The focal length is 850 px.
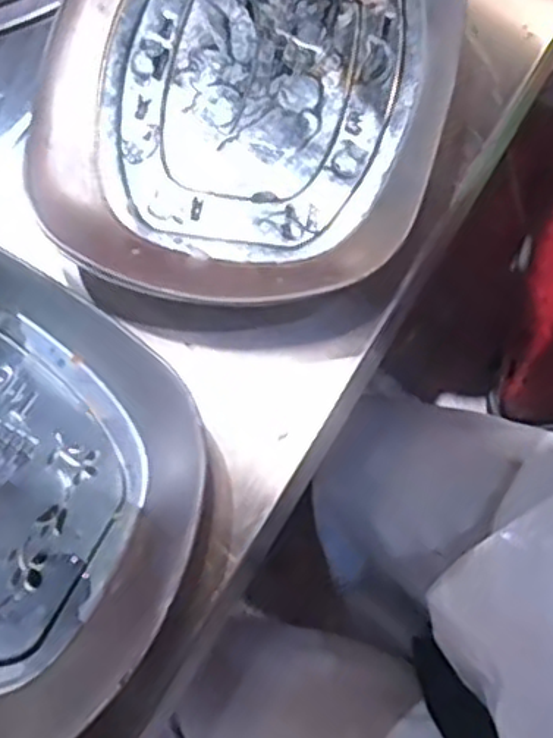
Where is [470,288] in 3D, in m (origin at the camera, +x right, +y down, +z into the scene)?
(0.247, -0.103, 1.072)

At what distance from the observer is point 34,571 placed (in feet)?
0.995

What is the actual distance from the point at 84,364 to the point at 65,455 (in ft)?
0.111

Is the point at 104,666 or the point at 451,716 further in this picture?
the point at 451,716

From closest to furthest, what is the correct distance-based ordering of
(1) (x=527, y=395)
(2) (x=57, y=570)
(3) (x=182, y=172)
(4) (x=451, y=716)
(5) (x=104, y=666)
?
(5) (x=104, y=666)
(2) (x=57, y=570)
(3) (x=182, y=172)
(4) (x=451, y=716)
(1) (x=527, y=395)

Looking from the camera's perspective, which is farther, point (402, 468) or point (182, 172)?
point (402, 468)

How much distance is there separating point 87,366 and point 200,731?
0.339 meters

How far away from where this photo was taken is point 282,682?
0.552 metres

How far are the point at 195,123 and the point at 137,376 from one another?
0.363 feet

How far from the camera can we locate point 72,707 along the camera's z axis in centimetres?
26.9

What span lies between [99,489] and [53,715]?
73mm

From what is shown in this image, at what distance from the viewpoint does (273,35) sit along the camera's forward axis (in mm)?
357

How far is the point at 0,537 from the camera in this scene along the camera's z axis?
0.308 meters

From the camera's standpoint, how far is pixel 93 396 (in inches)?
12.54

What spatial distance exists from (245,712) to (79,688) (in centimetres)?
30.4

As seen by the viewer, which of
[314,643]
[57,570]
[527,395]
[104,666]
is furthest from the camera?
[527,395]

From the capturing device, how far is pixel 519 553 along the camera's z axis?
50.0cm

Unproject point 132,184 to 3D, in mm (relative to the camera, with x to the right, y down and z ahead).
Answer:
(-58, -75, 340)

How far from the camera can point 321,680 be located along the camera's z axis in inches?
21.70

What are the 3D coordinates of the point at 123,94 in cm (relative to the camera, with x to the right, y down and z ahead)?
(-6.5, -11.6, 35.1)

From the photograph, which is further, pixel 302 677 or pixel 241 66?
pixel 302 677

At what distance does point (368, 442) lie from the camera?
586 mm

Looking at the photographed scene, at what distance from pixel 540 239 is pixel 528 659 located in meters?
0.732
